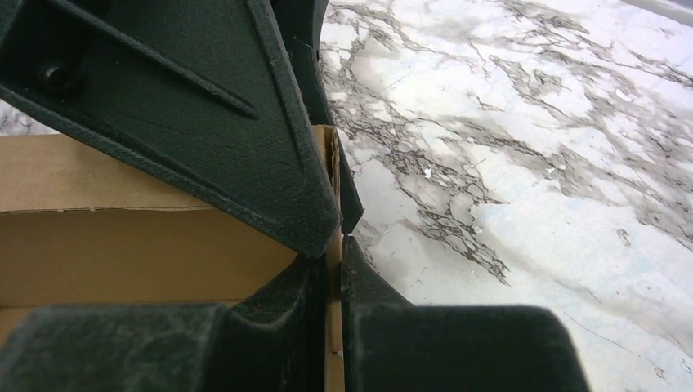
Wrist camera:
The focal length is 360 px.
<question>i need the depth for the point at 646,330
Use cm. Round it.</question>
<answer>19 cm.</answer>
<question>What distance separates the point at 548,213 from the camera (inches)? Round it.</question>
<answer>9 in.</answer>
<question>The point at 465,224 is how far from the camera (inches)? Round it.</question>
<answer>9 in.</answer>
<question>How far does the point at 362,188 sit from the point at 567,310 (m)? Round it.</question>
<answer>0.15 m.</answer>
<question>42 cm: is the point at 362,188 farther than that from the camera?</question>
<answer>No.</answer>
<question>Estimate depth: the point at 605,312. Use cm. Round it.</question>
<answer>19 cm.</answer>
